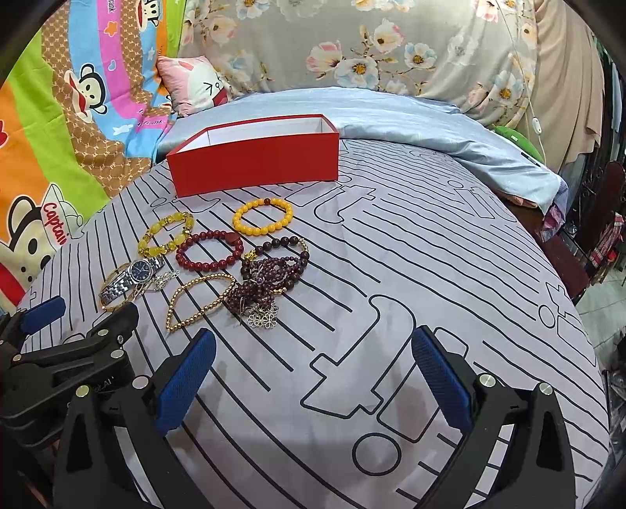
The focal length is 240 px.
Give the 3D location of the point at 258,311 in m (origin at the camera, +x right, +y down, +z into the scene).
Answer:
(-0.039, 0.033, 0.161)

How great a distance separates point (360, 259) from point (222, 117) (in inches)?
26.33

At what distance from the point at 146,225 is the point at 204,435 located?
0.254 meters

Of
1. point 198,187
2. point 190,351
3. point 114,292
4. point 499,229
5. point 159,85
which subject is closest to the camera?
point 190,351

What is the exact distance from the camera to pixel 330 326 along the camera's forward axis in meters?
0.152

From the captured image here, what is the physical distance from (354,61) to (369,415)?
51.96 inches

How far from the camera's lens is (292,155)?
0.275 m

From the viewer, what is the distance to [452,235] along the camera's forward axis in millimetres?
218

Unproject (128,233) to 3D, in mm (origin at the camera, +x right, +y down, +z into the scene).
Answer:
(-234, -38, 238)

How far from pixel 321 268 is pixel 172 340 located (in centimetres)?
12.5

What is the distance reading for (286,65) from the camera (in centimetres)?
89.8

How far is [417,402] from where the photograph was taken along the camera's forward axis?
11.1 centimetres

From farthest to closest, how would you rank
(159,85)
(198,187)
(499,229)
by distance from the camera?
(159,85)
(198,187)
(499,229)

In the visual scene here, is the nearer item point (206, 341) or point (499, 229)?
point (206, 341)

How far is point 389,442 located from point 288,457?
0.171 ft

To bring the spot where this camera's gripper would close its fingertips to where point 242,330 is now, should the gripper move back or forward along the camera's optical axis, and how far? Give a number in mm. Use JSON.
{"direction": "forward", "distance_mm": 22}

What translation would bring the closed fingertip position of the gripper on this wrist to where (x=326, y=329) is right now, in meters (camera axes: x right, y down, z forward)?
(0.006, 0.006, 0.022)

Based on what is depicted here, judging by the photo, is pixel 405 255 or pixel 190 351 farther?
pixel 405 255

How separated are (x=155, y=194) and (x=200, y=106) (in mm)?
797

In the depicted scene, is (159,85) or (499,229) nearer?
(499,229)

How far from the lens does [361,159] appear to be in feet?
1.201

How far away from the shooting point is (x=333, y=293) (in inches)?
6.78

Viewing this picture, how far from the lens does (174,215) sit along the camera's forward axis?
0.250 metres

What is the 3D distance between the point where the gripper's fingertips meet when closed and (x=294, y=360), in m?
0.025

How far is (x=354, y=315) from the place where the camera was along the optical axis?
158mm

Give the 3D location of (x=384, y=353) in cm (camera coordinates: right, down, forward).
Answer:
(4.3, 5.5, 13.6)

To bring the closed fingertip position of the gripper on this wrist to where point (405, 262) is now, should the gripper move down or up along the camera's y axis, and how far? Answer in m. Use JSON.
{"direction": "up", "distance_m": 0.037}
